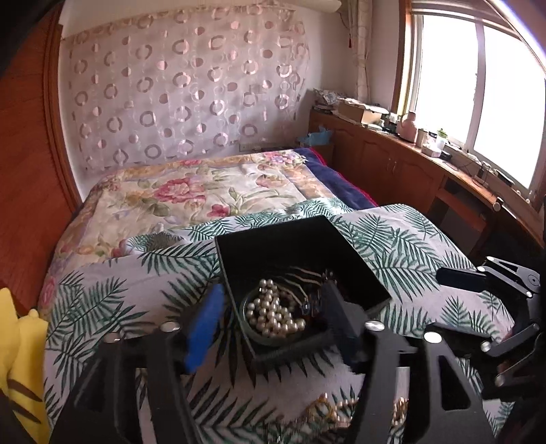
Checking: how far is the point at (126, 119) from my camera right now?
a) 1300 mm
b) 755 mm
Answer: a
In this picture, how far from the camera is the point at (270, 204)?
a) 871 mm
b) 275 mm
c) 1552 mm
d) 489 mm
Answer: a
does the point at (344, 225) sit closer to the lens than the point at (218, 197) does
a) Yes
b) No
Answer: a
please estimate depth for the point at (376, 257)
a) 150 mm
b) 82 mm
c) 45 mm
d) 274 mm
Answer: d
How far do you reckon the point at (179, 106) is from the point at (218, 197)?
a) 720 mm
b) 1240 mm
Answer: b
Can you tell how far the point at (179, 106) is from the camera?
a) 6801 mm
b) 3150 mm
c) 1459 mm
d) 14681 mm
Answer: c
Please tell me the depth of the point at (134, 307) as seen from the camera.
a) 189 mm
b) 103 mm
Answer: a
